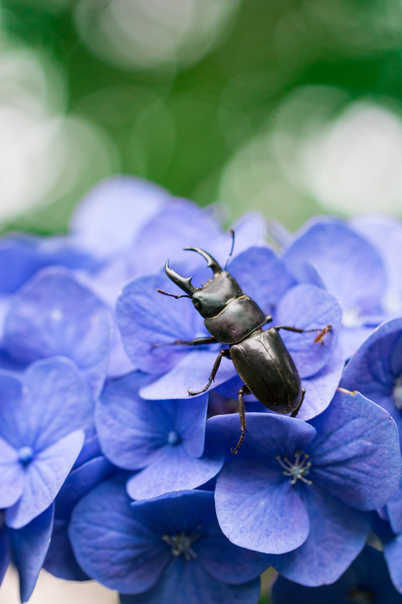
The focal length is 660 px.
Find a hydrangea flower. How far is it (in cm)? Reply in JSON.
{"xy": [188, 325], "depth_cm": 14.0}
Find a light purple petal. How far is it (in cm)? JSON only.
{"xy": [60, 324], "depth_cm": 14.5}
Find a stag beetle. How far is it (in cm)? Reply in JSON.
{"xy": [244, 341], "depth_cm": 12.6}
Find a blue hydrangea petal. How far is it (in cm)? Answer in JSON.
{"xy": [355, 452], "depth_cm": 11.8}
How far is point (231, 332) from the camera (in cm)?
12.9
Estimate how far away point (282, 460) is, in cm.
12.2
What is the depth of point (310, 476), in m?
0.123
